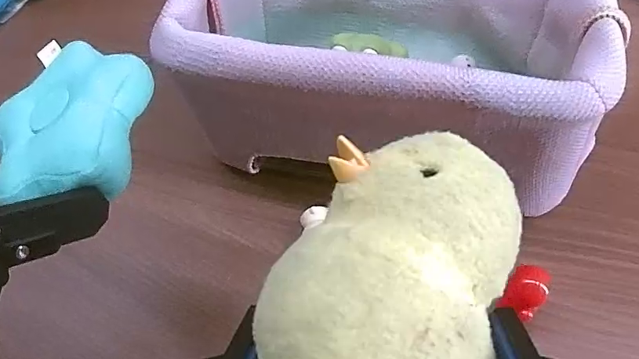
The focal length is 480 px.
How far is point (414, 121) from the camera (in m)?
0.20
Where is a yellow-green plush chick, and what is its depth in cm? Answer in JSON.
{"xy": [371, 329], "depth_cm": 8.1}
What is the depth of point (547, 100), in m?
0.18
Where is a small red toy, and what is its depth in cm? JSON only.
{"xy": [528, 284], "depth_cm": 20.4}
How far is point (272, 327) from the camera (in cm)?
8.7
